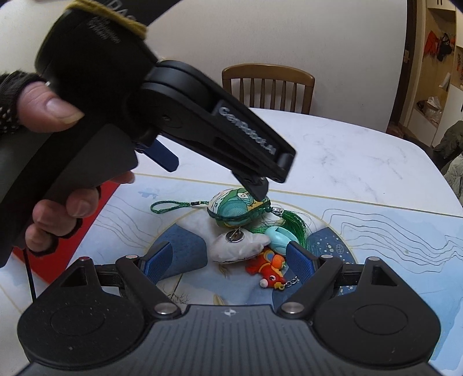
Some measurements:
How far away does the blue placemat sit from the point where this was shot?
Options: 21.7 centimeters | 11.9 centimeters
21.7 centimeters
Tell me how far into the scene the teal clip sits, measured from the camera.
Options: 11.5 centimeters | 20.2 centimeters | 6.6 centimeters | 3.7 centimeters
20.2 centimeters
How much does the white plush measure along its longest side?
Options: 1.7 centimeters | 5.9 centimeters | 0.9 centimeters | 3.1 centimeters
5.9 centimeters
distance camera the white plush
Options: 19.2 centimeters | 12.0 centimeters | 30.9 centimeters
19.2 centimeters
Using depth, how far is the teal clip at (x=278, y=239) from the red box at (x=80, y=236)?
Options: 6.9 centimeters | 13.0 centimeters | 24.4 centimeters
24.4 centimeters
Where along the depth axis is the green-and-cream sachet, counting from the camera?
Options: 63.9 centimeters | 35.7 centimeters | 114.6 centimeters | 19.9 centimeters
19.9 centimeters
